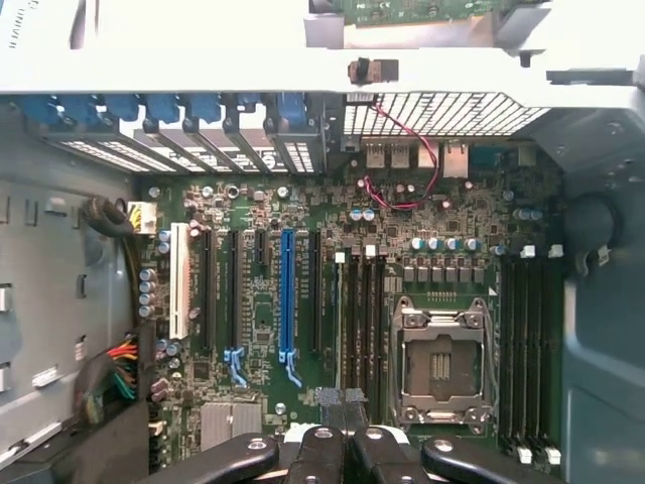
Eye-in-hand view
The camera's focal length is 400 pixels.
**Question:** How far away does the point at [341, 276] sit from the point where this was shot?
**Answer:** The camera sees the point at [341, 276] at a depth of 279 mm.

**Question:** how far away is the point at [596, 353] from the camera in this shot
**Answer:** The range from the camera to the point at [596, 353] is 266 mm.

**Question:** How far is the point at [622, 290] from where the picture was taken?
**Answer:** From where the picture was taken, the point at [622, 290] is about 243 mm away.

**Question:** How far away from the viewer does the point at [424, 193] sit?
**Answer:** The z-distance from the camera to the point at [424, 193] is 303 mm.

**Question:** What's the camera's distance to the point at [473, 146]?
**Answer:** The depth of the point at [473, 146] is 281 mm.

**Question:** Now determine: the point at [530, 84] or the point at [338, 352], which is farther from the camera?
**Answer:** Of the point at [530, 84] and the point at [338, 352], the one with the larger depth is the point at [338, 352].

